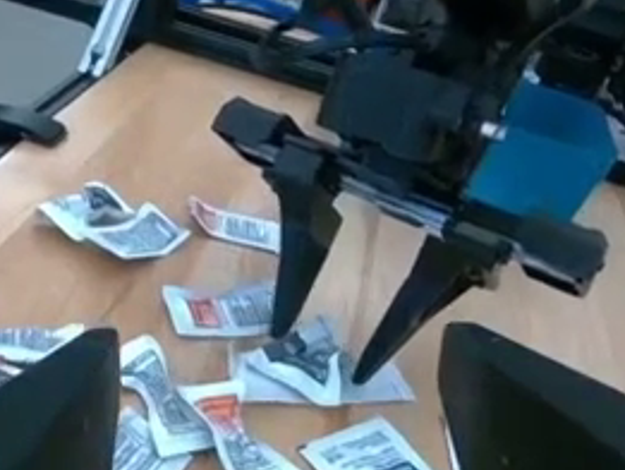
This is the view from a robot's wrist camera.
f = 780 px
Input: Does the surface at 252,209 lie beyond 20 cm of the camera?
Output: yes
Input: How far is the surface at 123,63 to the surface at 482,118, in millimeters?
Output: 377 mm
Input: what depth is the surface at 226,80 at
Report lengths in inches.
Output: 25.7 in
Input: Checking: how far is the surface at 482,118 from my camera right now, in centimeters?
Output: 33.5 cm
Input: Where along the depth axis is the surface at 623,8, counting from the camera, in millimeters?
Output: 618 mm
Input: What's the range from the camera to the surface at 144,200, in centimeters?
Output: 45.3 cm
